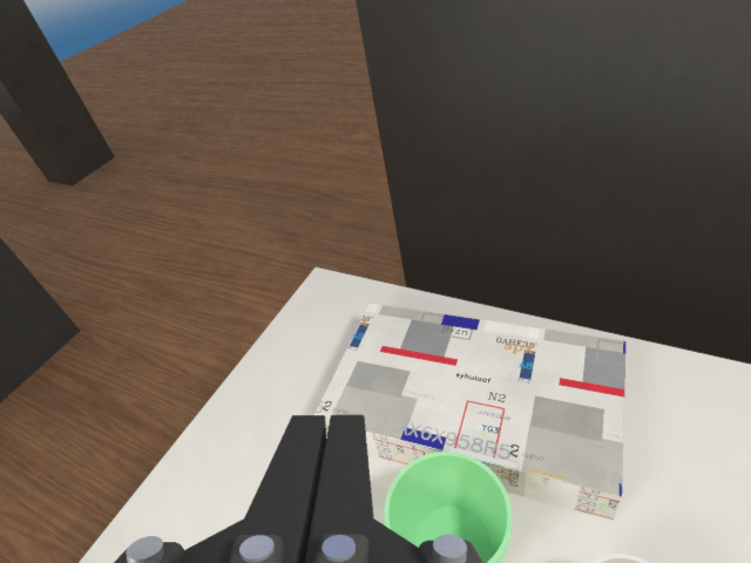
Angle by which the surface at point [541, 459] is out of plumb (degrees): 90 deg
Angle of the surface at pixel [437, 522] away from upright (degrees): 90 deg
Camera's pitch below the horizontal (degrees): 42 deg
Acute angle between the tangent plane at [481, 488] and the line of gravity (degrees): 9 deg
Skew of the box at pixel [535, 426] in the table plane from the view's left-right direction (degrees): 20 deg
